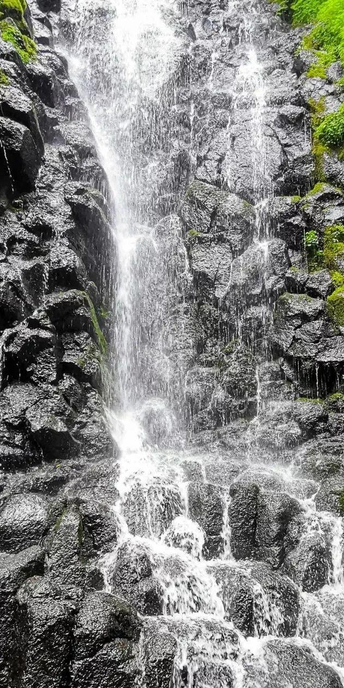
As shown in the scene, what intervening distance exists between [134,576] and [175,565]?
2.03 ft

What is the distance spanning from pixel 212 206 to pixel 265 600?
920cm

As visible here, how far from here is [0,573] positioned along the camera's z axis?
5.50 m

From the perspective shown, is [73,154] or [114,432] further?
[73,154]

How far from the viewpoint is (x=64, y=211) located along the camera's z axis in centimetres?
1115

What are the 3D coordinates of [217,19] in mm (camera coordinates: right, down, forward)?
(1560, -10247, 18774)

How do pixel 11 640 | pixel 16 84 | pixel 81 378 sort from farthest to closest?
1. pixel 16 84
2. pixel 81 378
3. pixel 11 640

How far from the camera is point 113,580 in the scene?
604 cm

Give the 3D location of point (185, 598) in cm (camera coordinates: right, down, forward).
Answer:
(16, 314, 599)

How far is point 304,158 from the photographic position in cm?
1271

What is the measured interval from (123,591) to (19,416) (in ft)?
11.0

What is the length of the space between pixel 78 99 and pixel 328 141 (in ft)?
21.9

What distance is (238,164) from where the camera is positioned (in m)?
13.4

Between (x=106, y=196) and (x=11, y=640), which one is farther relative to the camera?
(x=106, y=196)

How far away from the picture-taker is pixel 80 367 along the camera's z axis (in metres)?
9.31

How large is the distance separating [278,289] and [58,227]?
455 cm

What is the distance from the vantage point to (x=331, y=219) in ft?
36.9

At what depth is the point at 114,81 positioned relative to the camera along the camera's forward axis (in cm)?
1623

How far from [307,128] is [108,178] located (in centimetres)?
495

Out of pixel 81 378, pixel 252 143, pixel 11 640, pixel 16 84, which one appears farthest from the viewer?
pixel 252 143

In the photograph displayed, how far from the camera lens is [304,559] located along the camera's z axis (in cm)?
642

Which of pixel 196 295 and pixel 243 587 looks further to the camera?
pixel 196 295

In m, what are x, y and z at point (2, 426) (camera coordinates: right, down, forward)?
(-2.54, 1.28, 7.95)
